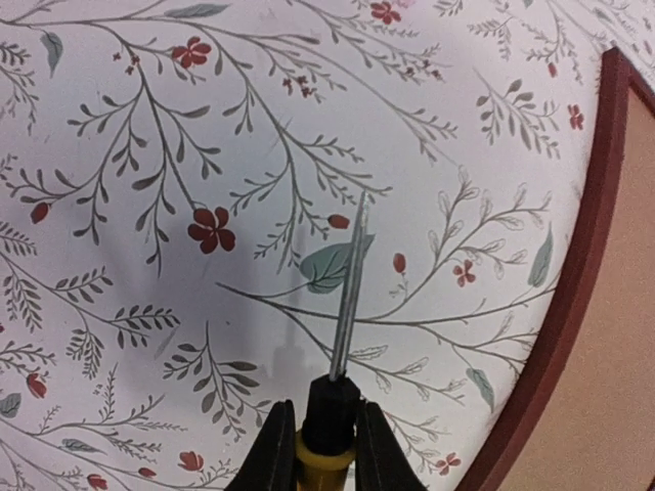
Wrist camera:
| depth of the point at (276, 372) | 134 mm. |
| the point at (440, 259) distance from viewpoint | 146 mm. |
| closer one (the point at (548, 276), the point at (290, 332)) | The point at (290, 332). |
| sensor-to-point at (401, 251) distance | 142 mm. |
